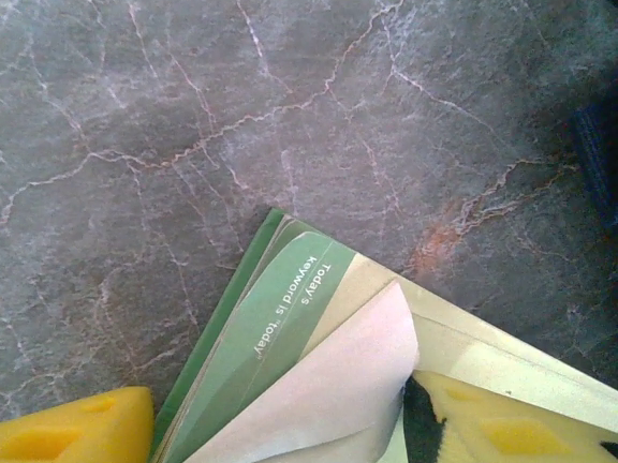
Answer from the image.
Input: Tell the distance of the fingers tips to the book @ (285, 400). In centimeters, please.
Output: 1.1
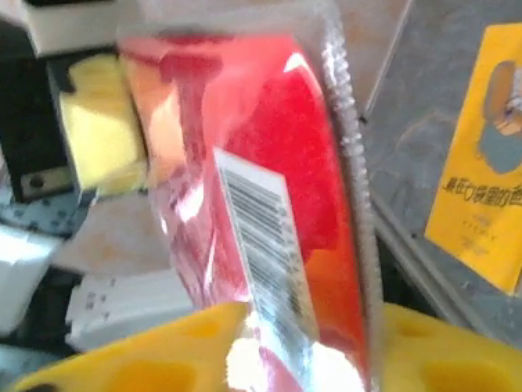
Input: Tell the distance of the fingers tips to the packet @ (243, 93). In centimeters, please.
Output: 4.2
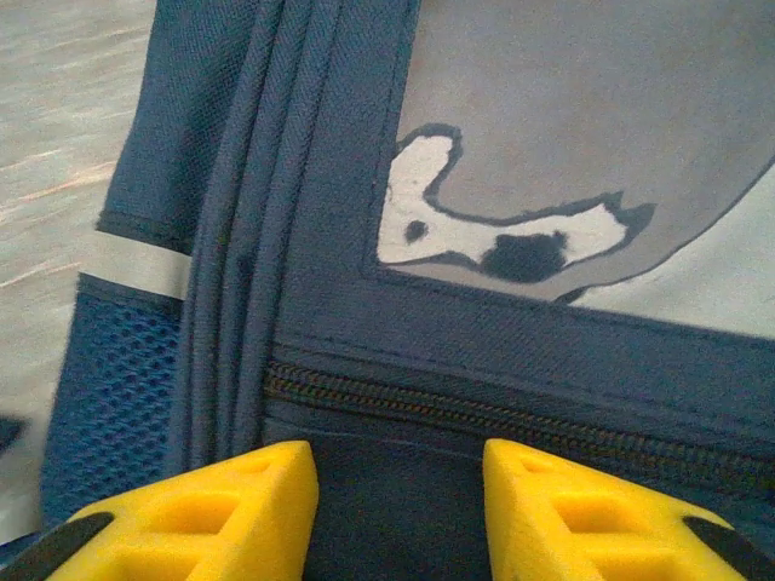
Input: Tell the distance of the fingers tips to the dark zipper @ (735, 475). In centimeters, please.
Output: 7.2
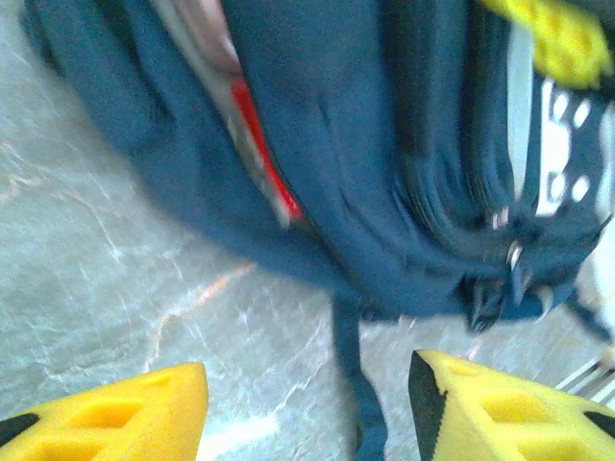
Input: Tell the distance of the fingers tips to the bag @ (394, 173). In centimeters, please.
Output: 11.0
